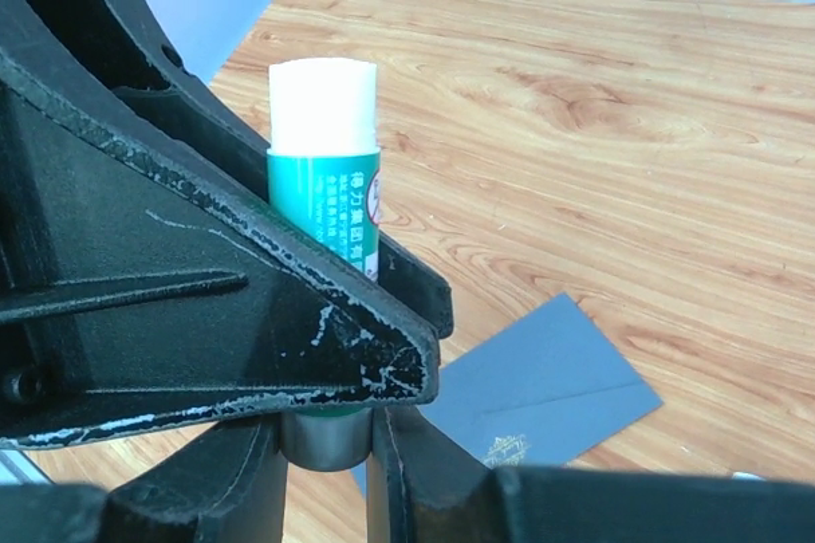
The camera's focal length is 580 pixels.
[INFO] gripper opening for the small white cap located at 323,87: 1.7 centimeters
